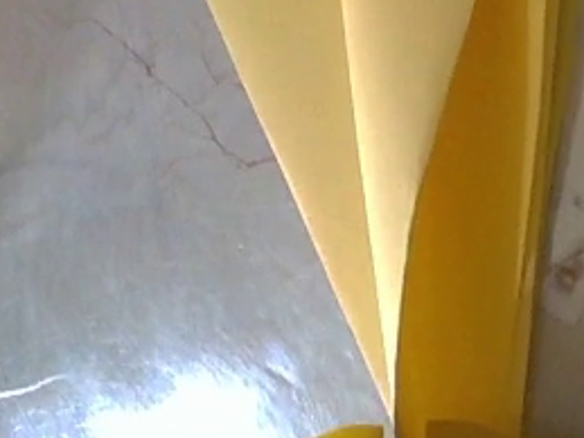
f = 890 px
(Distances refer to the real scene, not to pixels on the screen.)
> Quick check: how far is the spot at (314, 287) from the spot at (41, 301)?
The spot at (314, 287) and the spot at (41, 301) sit about 11.5 centimetres from each other.
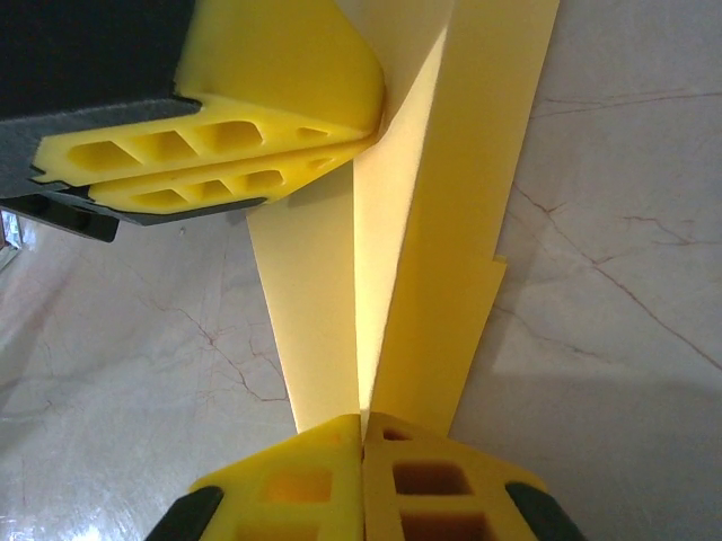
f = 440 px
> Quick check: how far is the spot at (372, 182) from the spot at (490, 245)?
The spot at (372, 182) and the spot at (490, 245) sit about 2.9 centimetres from each other.
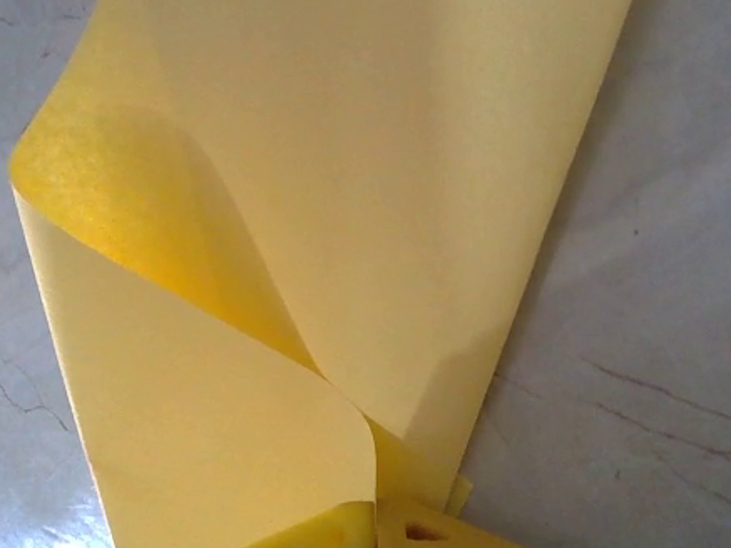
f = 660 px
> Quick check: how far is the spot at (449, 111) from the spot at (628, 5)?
The spot at (449, 111) and the spot at (628, 5) sit about 2.2 centimetres from each other.
